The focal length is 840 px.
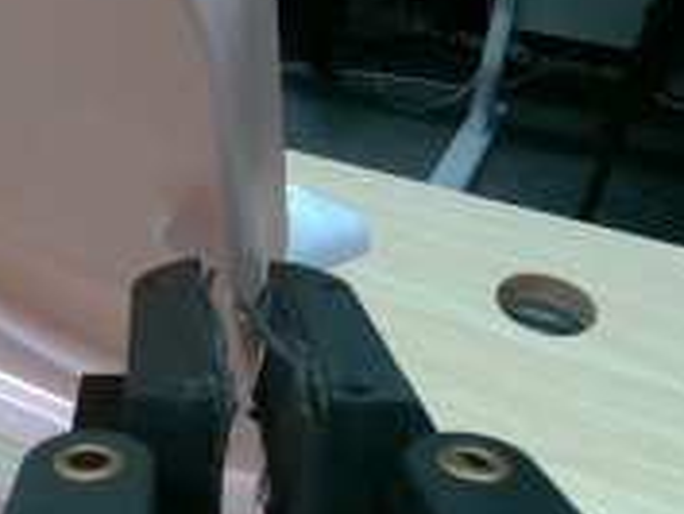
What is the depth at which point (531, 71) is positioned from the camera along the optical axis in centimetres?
193.2

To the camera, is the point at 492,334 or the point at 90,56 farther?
the point at 492,334

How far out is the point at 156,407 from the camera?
0.239ft

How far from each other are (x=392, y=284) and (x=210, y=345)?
388 millimetres

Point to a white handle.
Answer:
(318, 226)

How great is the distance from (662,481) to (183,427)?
1.153ft

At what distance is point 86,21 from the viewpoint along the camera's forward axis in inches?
4.70

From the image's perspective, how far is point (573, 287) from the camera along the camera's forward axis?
1.591 ft

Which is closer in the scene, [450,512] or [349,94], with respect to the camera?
[450,512]

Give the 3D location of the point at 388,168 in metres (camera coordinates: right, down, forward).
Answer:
(0.083, -0.178, 1.749)

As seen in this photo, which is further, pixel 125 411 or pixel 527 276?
pixel 527 276

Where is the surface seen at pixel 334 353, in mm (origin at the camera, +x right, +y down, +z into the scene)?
(-1, 9, 81)

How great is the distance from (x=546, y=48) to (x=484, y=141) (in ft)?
0.985

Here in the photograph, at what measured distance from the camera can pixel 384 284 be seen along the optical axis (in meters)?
0.468

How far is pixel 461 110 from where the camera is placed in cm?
195.6

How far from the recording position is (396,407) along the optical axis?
0.245 ft

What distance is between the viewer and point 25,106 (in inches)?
5.75
